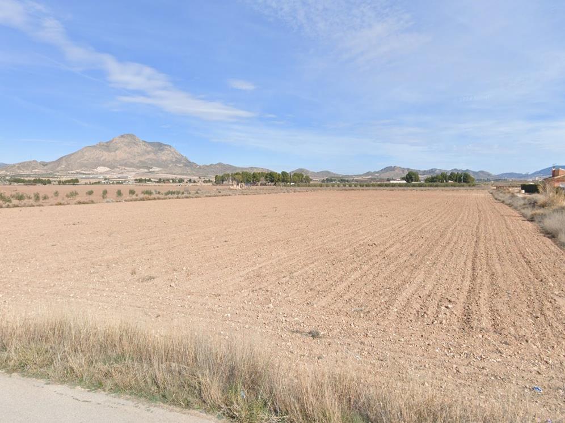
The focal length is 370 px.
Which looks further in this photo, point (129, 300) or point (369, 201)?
point (369, 201)

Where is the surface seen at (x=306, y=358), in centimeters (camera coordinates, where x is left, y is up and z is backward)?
(-35, -211, -531)

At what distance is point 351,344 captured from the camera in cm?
593

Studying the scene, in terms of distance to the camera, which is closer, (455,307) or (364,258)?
(455,307)

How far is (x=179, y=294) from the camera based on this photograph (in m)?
8.60

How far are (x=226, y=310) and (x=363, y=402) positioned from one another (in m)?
4.39

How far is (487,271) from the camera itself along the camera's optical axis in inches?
427

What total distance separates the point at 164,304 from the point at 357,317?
4.01 meters

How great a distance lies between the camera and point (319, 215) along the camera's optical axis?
98.2 feet

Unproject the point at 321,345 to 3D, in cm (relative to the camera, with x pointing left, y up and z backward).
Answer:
(-61, -212, -584)

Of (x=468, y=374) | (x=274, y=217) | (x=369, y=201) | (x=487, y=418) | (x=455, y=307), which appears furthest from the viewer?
(x=369, y=201)

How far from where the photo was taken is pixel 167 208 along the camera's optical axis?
38.1m

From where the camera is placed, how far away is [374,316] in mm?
7160

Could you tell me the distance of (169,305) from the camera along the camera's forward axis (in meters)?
7.79

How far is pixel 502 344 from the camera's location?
19.5 feet

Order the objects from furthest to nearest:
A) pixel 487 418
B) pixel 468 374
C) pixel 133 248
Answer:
pixel 133 248 > pixel 468 374 > pixel 487 418

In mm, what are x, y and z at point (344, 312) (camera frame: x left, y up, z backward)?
(-1237, -2029, -7449)

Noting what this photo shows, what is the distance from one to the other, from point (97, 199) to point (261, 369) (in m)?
59.1

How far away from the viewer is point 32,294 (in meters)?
8.49

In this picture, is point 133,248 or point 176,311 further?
point 133,248

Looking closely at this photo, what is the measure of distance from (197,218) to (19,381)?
76.4ft

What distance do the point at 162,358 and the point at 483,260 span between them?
37.6 feet

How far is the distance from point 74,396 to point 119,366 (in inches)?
20.4
